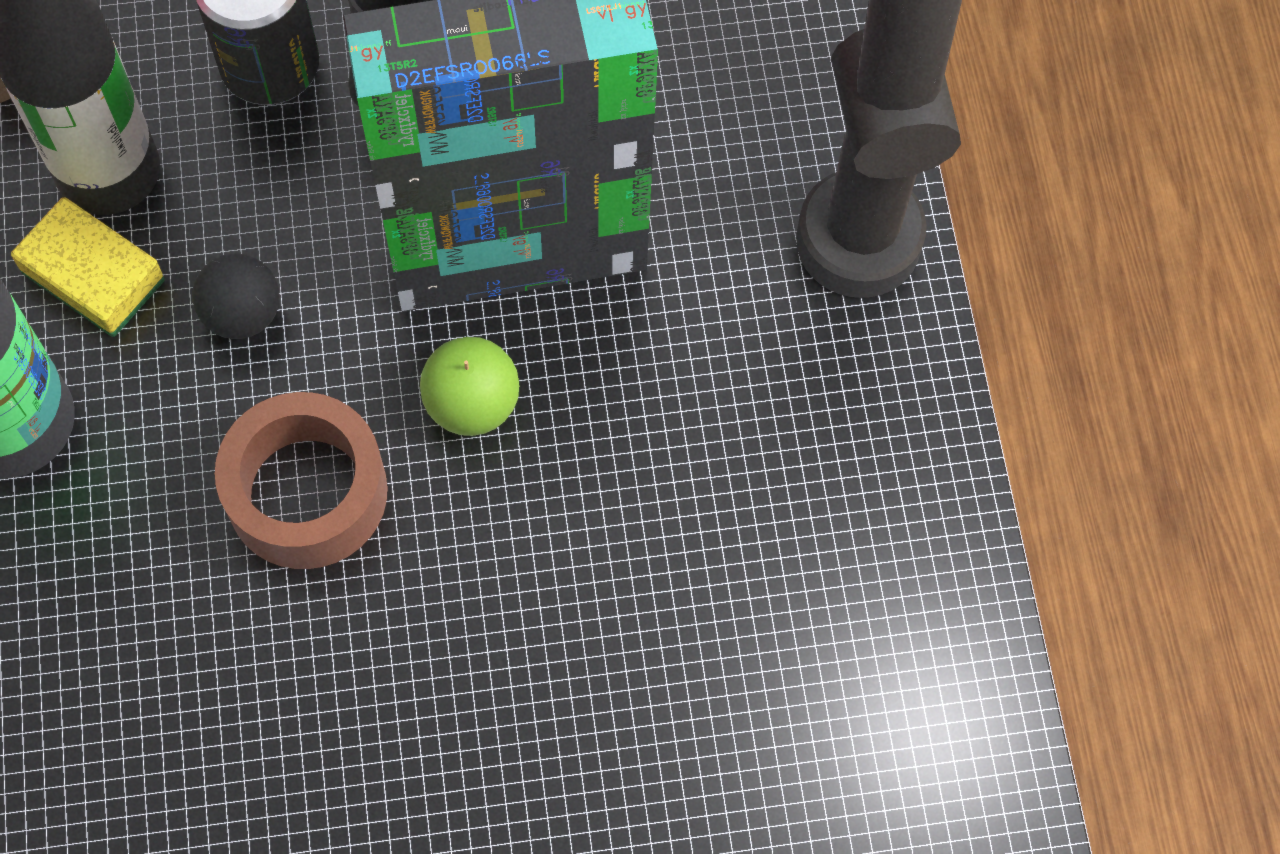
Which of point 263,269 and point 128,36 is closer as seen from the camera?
point 263,269

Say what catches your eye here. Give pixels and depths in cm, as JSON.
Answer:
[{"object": "ball", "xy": [236, 296], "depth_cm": 140.0}]

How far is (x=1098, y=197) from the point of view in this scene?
8.155 ft

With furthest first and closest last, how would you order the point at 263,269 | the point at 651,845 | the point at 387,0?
the point at 387,0 → the point at 263,269 → the point at 651,845

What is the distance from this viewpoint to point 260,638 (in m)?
1.371

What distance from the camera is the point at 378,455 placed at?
1.368 m

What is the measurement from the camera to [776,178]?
1.504 m

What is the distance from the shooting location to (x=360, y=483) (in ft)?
4.464

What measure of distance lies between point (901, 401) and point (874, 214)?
0.454 ft

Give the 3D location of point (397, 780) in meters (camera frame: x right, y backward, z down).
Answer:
(-0.157, -1.338, 0.228)

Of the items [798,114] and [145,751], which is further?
[798,114]

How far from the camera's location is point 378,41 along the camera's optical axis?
3.932 feet

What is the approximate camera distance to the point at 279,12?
142.1 centimetres

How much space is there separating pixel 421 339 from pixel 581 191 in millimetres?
182

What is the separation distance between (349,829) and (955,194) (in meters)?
1.395

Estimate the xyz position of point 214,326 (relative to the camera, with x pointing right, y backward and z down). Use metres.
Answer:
(-0.290, -1.413, -0.069)

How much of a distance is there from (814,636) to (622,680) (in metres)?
0.131

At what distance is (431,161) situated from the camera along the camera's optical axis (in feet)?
4.166
